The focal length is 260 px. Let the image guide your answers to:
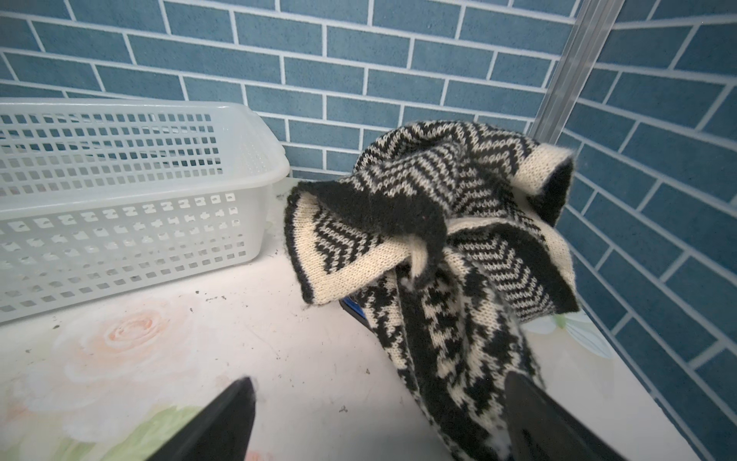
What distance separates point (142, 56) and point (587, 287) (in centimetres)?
70.8

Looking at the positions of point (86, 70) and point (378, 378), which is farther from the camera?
point (86, 70)

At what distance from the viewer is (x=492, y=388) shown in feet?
0.421

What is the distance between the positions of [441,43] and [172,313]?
0.439m

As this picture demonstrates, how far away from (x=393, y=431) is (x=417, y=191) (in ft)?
0.499

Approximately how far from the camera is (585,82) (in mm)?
365

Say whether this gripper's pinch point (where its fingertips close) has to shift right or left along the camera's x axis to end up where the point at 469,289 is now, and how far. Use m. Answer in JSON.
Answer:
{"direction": "right", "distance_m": 0.054}

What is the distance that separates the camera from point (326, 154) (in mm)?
457

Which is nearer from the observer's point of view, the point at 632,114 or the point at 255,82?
the point at 632,114

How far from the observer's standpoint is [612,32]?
0.332 m

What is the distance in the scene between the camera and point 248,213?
235mm

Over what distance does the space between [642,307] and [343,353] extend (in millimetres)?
319

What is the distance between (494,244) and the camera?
0.192 m

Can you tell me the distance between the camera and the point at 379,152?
0.214 meters

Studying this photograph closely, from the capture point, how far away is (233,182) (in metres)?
0.204

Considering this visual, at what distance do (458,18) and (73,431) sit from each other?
52.4 centimetres

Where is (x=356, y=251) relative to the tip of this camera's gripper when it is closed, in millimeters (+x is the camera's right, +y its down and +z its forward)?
(-9, -42, 69)

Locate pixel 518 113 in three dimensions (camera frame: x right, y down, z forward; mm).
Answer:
(231, -179, 402)

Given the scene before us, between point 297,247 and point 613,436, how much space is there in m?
0.263

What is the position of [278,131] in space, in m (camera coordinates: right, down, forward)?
(-0.155, -0.166, 0.439)

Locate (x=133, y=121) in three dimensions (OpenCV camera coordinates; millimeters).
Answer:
(-311, -141, 340)

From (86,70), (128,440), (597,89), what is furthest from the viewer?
(86,70)

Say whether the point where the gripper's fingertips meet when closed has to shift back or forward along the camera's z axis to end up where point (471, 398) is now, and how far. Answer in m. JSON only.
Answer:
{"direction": "forward", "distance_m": 0.040}

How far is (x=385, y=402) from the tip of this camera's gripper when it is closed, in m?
0.115

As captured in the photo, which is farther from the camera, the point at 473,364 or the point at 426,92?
the point at 426,92

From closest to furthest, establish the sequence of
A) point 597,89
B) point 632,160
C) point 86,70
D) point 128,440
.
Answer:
point 128,440, point 632,160, point 597,89, point 86,70

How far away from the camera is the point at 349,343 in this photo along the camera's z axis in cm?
22.4
